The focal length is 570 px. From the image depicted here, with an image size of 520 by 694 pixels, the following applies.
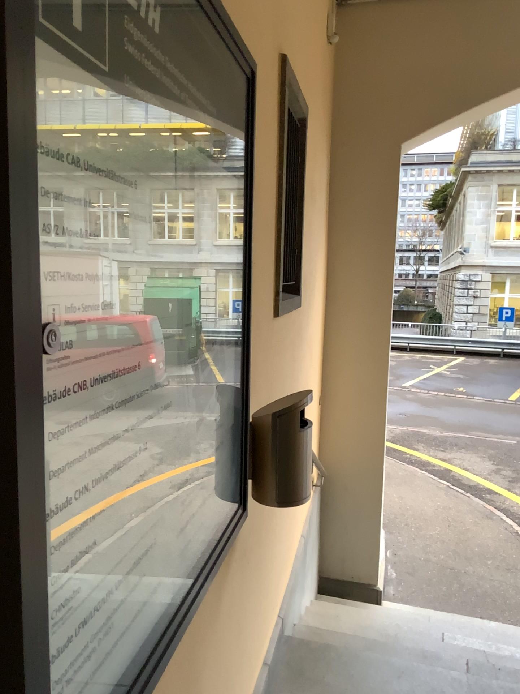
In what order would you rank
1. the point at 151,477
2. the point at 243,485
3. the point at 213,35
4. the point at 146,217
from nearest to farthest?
the point at 146,217, the point at 151,477, the point at 213,35, the point at 243,485

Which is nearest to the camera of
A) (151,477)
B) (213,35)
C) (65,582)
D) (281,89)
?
(65,582)

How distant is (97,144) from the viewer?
0.69 m

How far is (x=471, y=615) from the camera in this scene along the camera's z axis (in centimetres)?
411

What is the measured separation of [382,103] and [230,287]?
3037 mm

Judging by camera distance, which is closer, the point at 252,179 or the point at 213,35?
the point at 213,35

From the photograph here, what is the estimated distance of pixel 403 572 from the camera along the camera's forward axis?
466 centimetres

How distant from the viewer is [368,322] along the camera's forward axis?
13.1ft

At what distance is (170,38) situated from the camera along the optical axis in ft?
3.14

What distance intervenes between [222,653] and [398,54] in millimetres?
3659

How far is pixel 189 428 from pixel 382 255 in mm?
3127

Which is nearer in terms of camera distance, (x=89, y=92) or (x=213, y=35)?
(x=89, y=92)

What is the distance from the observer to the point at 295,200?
273 centimetres

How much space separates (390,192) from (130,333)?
135 inches

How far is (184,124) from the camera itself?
1.00m

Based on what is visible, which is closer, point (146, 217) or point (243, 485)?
point (146, 217)

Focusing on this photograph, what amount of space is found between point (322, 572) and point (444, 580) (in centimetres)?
116

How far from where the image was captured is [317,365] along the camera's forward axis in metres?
3.32

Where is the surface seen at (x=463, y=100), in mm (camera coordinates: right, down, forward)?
(1313, -1536, 3682)

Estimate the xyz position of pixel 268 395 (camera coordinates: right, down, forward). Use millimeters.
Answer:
(33, 202, 2049)

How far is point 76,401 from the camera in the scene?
66cm

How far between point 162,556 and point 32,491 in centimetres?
49

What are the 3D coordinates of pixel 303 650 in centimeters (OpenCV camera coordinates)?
(18, 129, 238)
